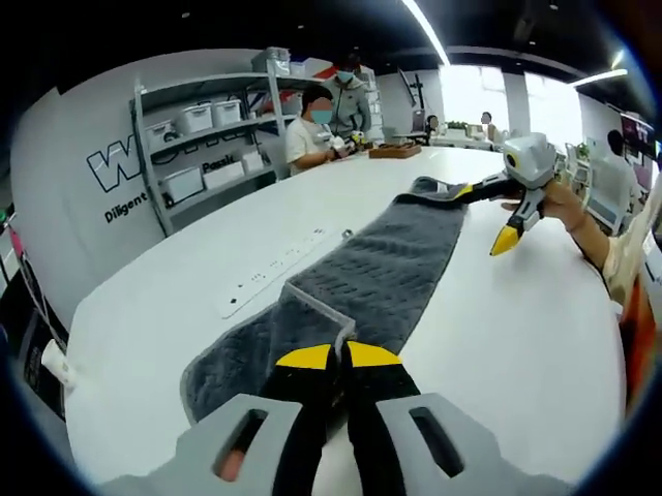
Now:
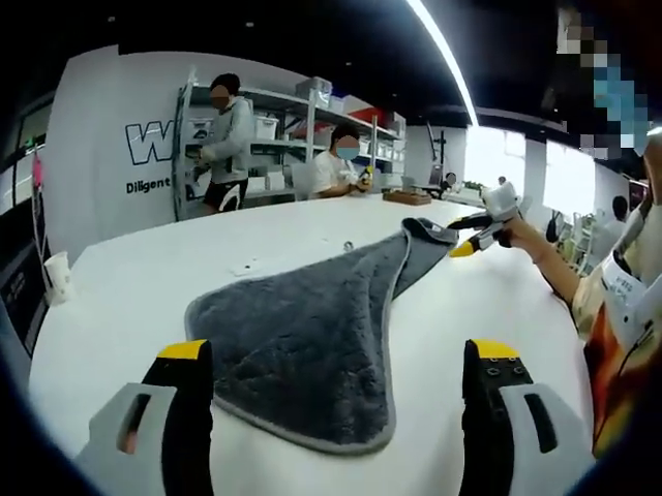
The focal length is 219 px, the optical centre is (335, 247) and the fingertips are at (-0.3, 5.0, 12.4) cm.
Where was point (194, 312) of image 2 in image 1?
[190, 390]
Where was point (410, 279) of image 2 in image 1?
[435, 275]
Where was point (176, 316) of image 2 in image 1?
[174, 396]
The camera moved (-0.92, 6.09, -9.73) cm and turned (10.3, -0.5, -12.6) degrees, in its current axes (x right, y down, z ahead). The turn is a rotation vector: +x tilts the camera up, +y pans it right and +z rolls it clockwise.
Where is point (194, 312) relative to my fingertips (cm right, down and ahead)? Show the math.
Match in image 1: (190, 390)
Lens distortion: too large to triangulate
Depth by eye ≈ 23.6 cm
Right of the camera ≈ -18.5 cm
Down from the camera ≈ 8.6 cm
From the fingertips = (right, down, depth) - fingertips = (-18.5, 8.6, 23.6) - (-0.3, 5.0, 12.4) = (-18.2, 3.6, 11.2) cm
Would closing now pinch that exact spot? no
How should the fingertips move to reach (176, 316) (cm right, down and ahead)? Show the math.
Match in image 1: (174, 396)
Lens distortion: too large to triangulate
Depth by eye ≈ 22.8 cm
Right of the camera ≈ -21.5 cm
Down from the camera ≈ 9.4 cm
From the fingertips = (right, down, depth) - fingertips = (-21.5, 9.4, 22.8) - (-0.3, 5.0, 12.4) = (-21.2, 4.4, 10.4) cm
Would closing now pinch that exact spot? no
